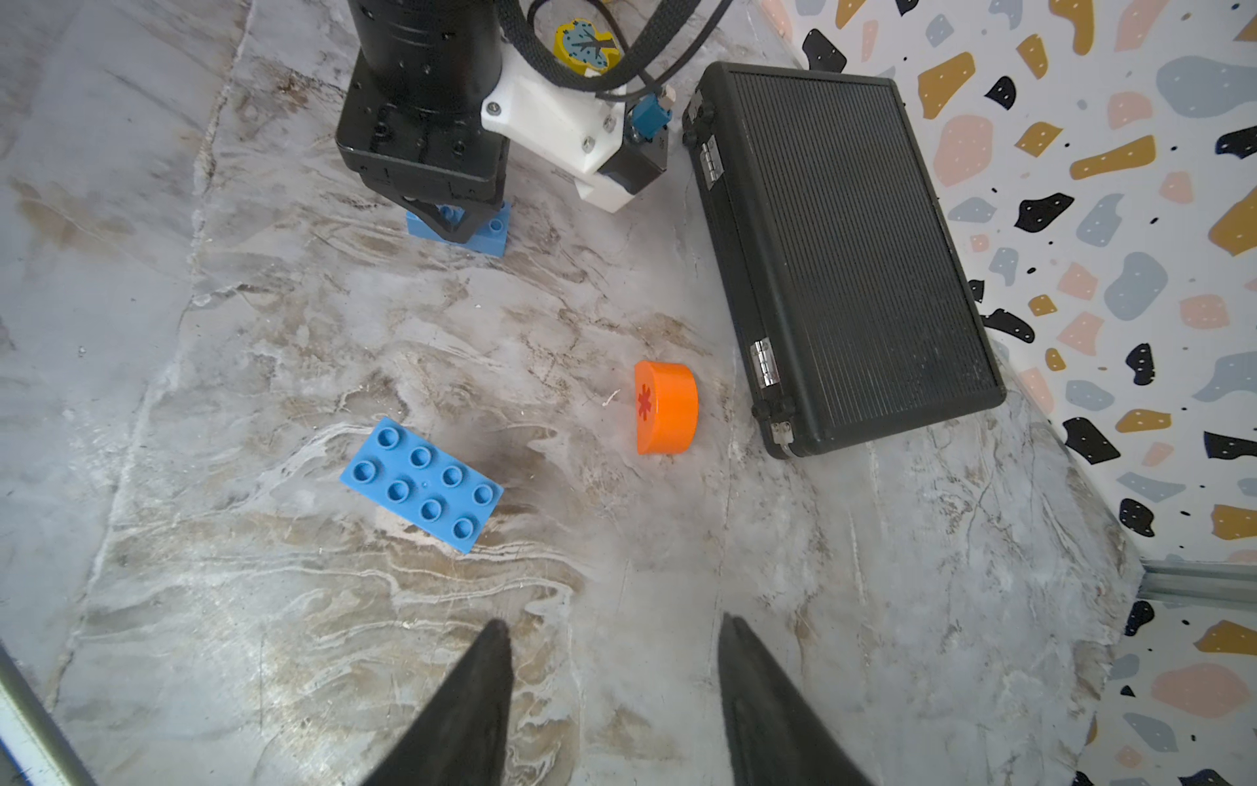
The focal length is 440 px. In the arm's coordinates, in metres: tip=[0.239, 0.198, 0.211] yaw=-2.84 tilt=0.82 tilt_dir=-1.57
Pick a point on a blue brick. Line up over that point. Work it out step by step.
Blue brick: at (412, 479)
Where the gripper would land: (521, 576)
Error right in the picture: about -0.061 m
Error up in the picture: about 0.044 m
Picture right, in the arm's axes = (cos(yaw), sin(yaw)) = (cos(-2.84), sin(-2.84)) = (-0.955, -0.297)
Picture up, in the arm's axes = (-sin(yaw), cos(yaw)) = (0.297, -0.955)
Move = error right * picture right + error up * picture up = -0.061 * (-0.955, -0.297) + 0.044 * (0.297, -0.955) = (0.071, -0.024) m
Target = tip + move = (0.239, 0.198) + (0.071, -0.024) = (0.310, 0.174) m
Length of the move = sqrt(0.071^2 + (-0.024)^2) = 0.075 m
Already lined up (within 0.02 m)? 0.075 >= 0.02, so no
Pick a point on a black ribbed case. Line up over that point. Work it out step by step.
Black ribbed case: at (857, 323)
Where the gripper would land: (521, 576)
Error right in the picture: about 0.229 m
Error up in the picture: about 0.168 m
Picture right, in the arm's axes = (cos(yaw), sin(yaw)) = (cos(-2.84), sin(-2.84)) = (-0.955, -0.297)
Picture up, in the arm's axes = (-sin(yaw), cos(yaw)) = (0.297, -0.955)
Move = error right * picture right + error up * picture up = 0.229 * (-0.955, -0.297) + 0.168 * (0.297, -0.955) = (-0.169, -0.228) m
Target = tip + move = (0.239, 0.198) + (-0.169, -0.228) = (0.070, -0.030) m
Length of the move = sqrt((-0.169)^2 + (-0.228)^2) = 0.284 m
Already lined up (within 0.02 m)? 0.284 >= 0.02, so no
